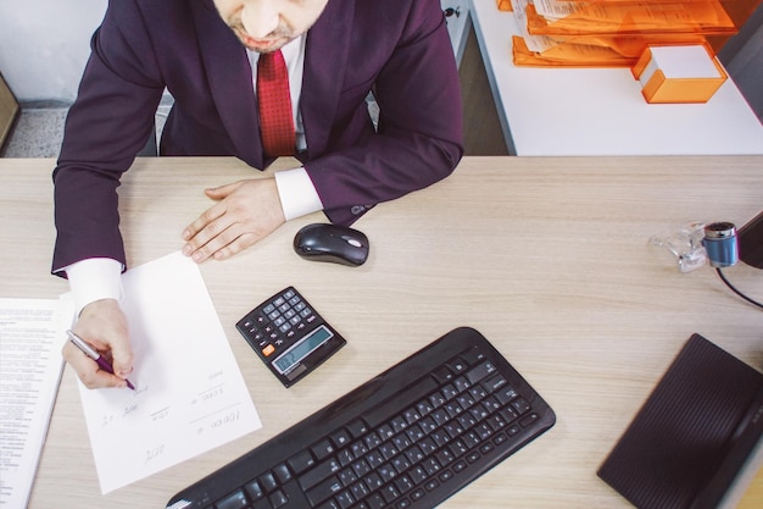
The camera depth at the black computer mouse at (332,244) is 37.1 in.
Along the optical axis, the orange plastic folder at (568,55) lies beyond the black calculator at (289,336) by 13.2 in.
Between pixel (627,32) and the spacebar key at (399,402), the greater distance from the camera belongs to pixel (627,32).
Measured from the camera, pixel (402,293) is 36.9 in away.
